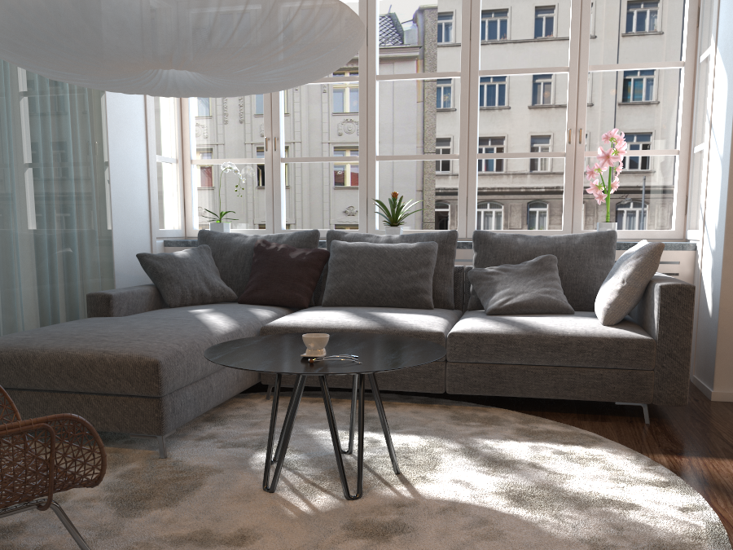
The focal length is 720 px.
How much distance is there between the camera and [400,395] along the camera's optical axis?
3.81 m

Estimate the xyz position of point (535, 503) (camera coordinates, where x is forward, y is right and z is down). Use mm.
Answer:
(2292, 551, 742)

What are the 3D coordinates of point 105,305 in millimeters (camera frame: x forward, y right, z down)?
(3806, -1378, 165)

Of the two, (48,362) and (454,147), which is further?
(454,147)

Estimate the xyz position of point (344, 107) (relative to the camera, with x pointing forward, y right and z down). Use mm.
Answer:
(61917, -1882, -13963)

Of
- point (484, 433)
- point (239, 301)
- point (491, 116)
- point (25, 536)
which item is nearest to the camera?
point (25, 536)

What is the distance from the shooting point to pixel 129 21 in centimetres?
222

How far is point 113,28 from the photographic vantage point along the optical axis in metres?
2.25

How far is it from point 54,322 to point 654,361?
3.07m

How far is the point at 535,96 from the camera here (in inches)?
2251

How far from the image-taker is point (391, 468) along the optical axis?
2.63 metres

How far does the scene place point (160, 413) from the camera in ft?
9.01

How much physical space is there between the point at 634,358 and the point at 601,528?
52.3 inches

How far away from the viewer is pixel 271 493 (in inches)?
93.3

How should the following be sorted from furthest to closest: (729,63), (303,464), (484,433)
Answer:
(729,63)
(484,433)
(303,464)

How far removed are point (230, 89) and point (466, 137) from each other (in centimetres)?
225

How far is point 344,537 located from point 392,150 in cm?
5986

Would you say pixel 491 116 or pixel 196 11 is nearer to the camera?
pixel 196 11

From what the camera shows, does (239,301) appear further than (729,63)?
Yes

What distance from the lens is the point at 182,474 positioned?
2.56 meters

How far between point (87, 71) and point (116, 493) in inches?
58.4

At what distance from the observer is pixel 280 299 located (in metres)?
4.24

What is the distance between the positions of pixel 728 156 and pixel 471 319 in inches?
60.1
